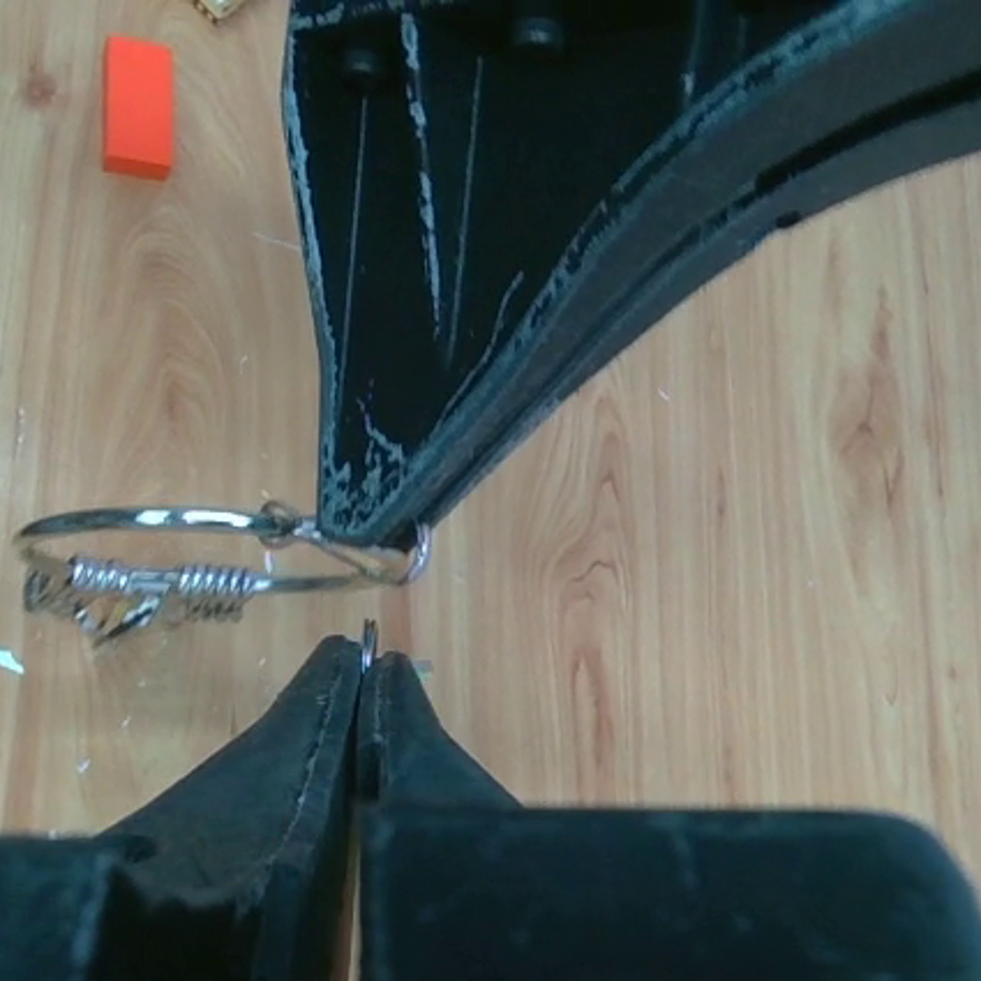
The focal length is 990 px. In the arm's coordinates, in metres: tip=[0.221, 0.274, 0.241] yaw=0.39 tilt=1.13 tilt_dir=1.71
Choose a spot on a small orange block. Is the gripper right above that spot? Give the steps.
Small orange block: at (137, 70)
Spot straight below the gripper: (87, 709)
Gap right in the picture ≈ 0.002 m
Gap up in the picture ≈ 0.240 m
Picture right, in the arm's axes = (cos(yaw), sin(yaw)) = (cos(0.39), sin(0.39)) = (0.925, 0.380)
Picture up, in the arm's axes = (-sin(yaw), cos(yaw)) = (-0.380, 0.925)
Move = gap right × picture right + gap up × picture up = 0.002 × (0.925, 0.380) + 0.240 × (-0.380, 0.925) = (-0.089, 0.223) m
Goal = tip + move = (0.221, 0.274) + (-0.089, 0.223) = (0.132, 0.497) m
Length of the move = √((-0.089)² + 0.223²) = 0.240 m
Lined up (within 0.02 m)? 0.240 ≥ 0.02, so no
